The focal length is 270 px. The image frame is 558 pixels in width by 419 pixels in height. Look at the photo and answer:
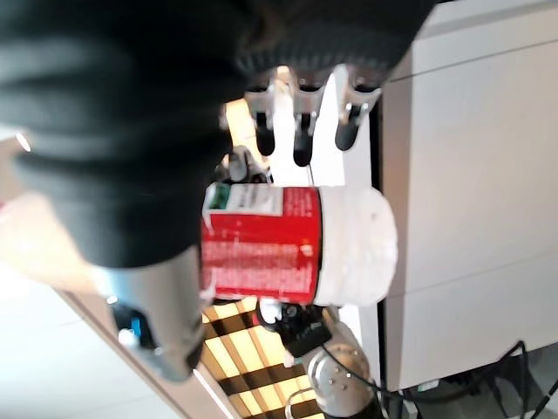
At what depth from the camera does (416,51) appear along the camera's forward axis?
36.6 centimetres

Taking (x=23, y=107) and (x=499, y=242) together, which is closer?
(x=23, y=107)

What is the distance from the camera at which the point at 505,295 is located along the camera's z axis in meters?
0.672

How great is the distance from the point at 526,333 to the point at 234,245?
1034 millimetres

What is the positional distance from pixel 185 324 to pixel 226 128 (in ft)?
0.206

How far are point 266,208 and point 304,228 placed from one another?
0.84 inches

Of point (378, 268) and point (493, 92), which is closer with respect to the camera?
point (378, 268)

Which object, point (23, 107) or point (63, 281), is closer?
point (23, 107)

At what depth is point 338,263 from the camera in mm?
128

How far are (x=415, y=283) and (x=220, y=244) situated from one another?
0.622 m

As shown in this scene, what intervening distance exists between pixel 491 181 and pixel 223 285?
22.07 inches

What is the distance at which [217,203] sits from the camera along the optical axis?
13.8cm

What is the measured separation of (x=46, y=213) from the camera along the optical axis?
114 mm

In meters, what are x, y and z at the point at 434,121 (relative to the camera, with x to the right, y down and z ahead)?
(0.256, -0.154, 0.424)

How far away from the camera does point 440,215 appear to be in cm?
52.5

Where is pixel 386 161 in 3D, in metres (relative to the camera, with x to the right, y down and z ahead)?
(0.197, -0.102, 0.455)

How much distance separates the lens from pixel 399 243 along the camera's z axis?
556 millimetres

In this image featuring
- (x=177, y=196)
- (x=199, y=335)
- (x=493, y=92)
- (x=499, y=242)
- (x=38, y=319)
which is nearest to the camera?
(x=177, y=196)

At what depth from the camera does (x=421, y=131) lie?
43.1 cm

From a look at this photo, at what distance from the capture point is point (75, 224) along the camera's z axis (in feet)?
0.209

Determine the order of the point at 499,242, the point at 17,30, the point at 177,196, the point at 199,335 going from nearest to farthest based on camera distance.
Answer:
the point at 17,30
the point at 177,196
the point at 199,335
the point at 499,242

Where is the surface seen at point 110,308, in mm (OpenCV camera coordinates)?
(-48, 26, 84)

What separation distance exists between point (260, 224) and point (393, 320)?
69.8 centimetres
